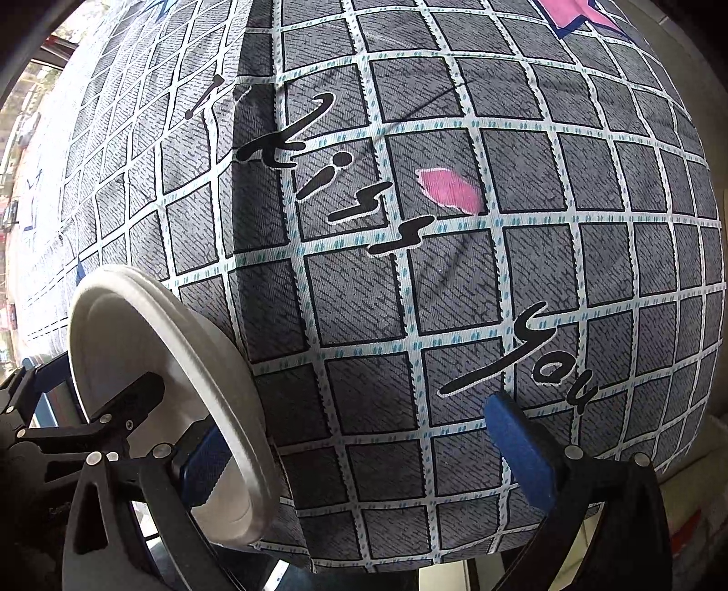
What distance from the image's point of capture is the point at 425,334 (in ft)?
0.433

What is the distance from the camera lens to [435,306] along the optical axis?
129 millimetres

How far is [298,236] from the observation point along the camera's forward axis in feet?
0.435

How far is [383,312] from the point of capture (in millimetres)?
133

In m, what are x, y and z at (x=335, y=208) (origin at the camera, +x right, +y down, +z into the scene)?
(-0.015, -0.049, 0.128)

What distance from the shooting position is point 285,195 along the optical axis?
130mm

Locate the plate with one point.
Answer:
(173, 391)

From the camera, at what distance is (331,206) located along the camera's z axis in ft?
0.421

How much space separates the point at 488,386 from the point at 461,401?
16 millimetres

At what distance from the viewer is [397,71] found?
108 mm

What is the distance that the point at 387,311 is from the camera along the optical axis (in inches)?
5.23

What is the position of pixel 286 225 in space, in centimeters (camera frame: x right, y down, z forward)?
(-4.0, -4.2, 13.2)

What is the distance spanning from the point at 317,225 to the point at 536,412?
0.153m

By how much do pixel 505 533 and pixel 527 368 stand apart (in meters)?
0.141
